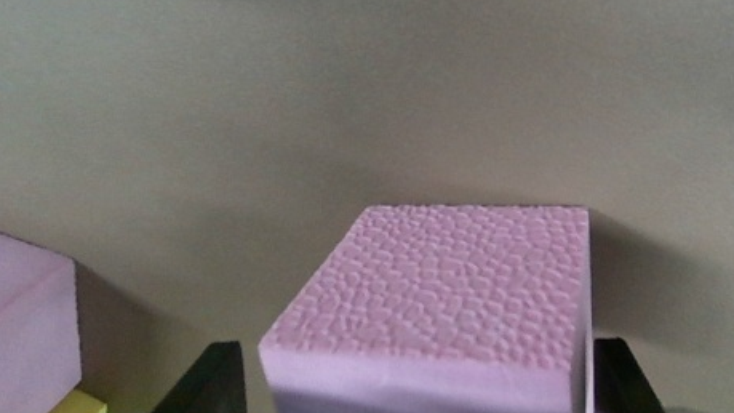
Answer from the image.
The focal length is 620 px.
the depth move for the yellow block seen at (x=79, y=412) to reach the pink block seen at (x=427, y=364), relative to the camera, is closer
direction to move the pink block seen at (x=427, y=364) to reach the yellow block seen at (x=79, y=412), left or right: left
